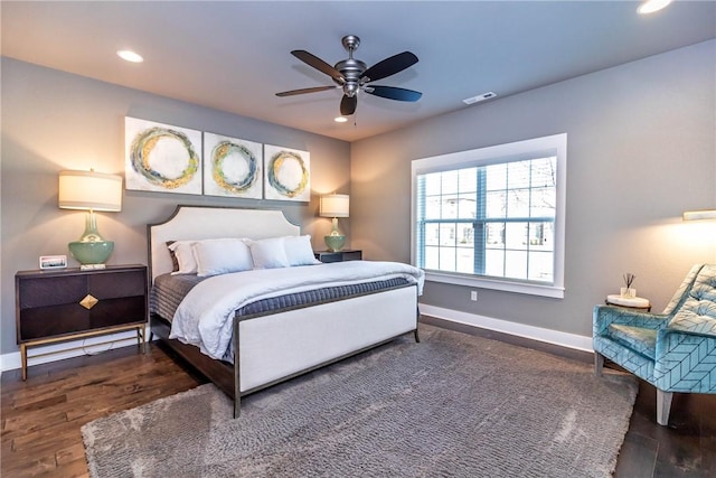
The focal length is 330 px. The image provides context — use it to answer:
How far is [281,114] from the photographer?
4.28 m

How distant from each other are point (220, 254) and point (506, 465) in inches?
116

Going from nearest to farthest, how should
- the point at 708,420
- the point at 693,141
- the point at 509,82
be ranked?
the point at 708,420 < the point at 693,141 < the point at 509,82

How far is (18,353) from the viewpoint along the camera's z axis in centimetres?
295

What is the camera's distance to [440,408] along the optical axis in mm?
2215

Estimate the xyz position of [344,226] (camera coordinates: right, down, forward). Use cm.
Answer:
(-24, -21, 561)

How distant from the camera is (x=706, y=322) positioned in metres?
1.99

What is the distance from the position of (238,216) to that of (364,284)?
2.17 meters

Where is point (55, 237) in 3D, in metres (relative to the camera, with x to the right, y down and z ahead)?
(-2.88, -0.01, 3.11)

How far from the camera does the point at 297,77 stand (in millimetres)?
3207

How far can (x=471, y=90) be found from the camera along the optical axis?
3.54 meters

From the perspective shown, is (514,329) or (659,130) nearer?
(659,130)

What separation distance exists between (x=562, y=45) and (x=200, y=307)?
3449 millimetres

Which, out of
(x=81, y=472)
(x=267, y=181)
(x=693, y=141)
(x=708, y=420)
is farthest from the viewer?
(x=267, y=181)

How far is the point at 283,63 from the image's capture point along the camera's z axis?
2.94 m

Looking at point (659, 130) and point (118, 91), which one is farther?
point (118, 91)

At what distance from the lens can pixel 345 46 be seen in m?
2.59

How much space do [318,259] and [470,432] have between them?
309 centimetres

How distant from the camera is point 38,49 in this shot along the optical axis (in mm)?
2713

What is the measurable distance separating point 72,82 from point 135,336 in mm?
2625

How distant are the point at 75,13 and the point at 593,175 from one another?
4.44m

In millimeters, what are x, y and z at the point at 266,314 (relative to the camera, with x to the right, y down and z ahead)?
(-616, 507, 2207)
